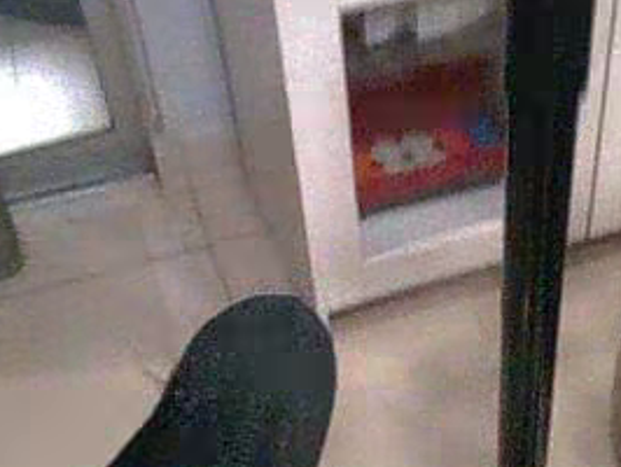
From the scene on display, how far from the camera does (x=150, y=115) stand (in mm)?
1230

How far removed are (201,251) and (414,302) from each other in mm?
294

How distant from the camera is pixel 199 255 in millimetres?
1243

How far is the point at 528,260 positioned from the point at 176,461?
0.878 feet

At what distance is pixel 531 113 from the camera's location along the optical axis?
0.29 meters

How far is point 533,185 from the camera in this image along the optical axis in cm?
30.3

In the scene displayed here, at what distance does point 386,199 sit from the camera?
109.3cm

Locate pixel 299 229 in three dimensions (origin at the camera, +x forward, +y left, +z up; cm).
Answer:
(99.6, 0.9, 0.2)

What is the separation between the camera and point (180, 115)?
1232 mm

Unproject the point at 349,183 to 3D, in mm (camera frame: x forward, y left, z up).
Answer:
(947, -39, 48)

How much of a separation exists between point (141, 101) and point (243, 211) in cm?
18.7

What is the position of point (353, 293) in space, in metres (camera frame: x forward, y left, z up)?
(1.035, -0.048, -0.066)

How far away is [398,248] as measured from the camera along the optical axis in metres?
1.04

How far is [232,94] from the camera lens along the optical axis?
3.878ft

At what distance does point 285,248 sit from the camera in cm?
110.9

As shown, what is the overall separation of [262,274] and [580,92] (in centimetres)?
93.6
